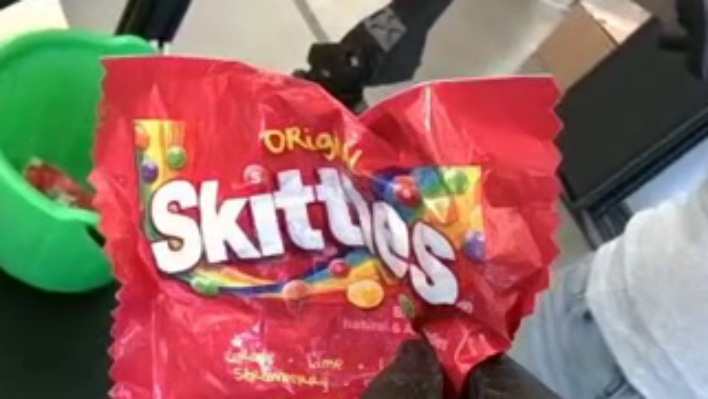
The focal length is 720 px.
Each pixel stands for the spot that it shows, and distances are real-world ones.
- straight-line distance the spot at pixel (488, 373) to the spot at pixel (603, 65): 3141mm
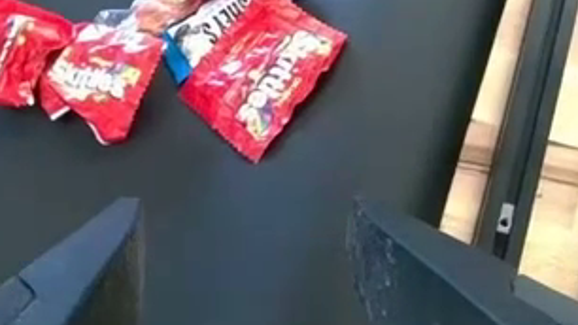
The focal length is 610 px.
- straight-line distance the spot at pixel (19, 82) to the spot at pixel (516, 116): 278mm
